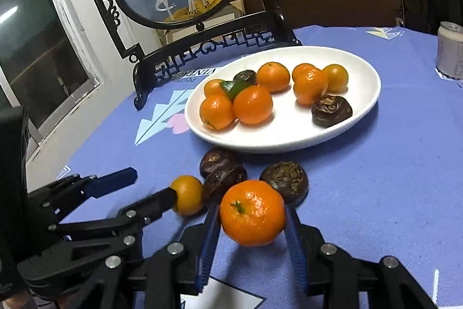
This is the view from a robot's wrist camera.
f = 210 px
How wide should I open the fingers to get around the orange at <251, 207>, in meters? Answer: roughly 0.035 meters
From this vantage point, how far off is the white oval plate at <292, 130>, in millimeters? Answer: roughly 224 millimeters
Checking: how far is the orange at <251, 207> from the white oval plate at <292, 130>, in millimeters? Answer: roughly 135 millimeters
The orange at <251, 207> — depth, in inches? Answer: roughly 4.2 inches
